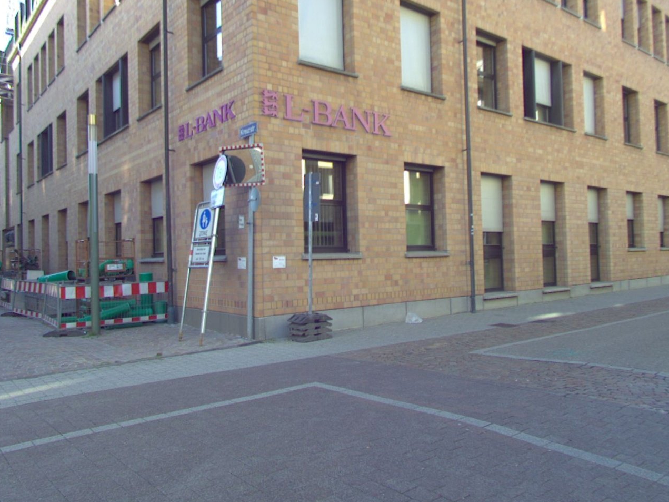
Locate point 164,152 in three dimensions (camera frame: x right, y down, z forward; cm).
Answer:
(-412, -232, 1229)

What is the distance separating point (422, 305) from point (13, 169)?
83.4 ft

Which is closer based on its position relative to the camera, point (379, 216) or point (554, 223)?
point (379, 216)

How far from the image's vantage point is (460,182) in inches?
535

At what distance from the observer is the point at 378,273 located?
11.5 m

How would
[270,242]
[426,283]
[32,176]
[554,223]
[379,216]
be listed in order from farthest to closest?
[32,176]
[554,223]
[426,283]
[379,216]
[270,242]

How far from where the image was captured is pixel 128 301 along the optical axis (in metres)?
11.7

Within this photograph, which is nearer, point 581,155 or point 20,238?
point 581,155

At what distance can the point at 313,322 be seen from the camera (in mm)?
9458

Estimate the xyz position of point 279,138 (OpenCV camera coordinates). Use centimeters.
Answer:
(-103, -205, 974)

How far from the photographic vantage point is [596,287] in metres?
18.3

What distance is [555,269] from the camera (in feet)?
57.6

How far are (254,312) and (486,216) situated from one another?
796cm

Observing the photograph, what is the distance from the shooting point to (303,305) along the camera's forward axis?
1007 centimetres

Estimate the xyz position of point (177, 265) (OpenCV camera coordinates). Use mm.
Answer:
(-3659, 333, 11862)

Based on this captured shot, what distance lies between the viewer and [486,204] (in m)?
14.8

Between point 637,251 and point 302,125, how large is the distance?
51.4ft

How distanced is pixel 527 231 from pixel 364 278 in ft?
21.8

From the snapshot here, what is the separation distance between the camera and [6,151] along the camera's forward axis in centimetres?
2973

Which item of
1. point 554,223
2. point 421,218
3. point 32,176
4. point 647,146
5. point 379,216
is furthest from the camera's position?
point 32,176

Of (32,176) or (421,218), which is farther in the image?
(32,176)

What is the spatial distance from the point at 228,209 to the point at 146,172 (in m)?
4.36

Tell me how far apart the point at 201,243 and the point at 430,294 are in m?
5.45
